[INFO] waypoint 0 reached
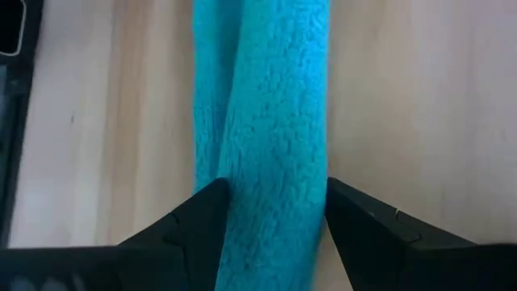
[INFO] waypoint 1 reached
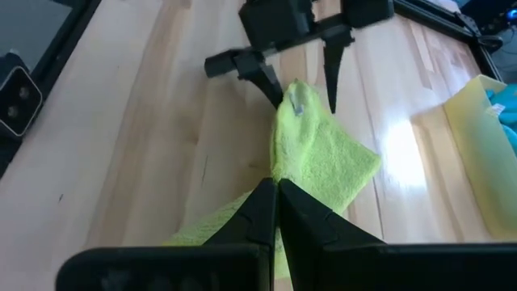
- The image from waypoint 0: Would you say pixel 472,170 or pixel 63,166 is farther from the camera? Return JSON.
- {"value": "pixel 63,166"}
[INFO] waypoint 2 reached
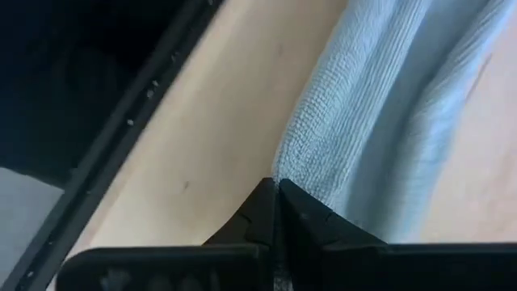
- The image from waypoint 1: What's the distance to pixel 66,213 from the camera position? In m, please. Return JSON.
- {"value_m": 0.202}
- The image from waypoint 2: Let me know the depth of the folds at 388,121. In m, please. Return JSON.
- {"value_m": 0.142}
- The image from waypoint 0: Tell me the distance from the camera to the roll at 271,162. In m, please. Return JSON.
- {"value_m": 0.095}
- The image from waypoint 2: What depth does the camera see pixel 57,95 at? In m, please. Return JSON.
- {"value_m": 0.152}
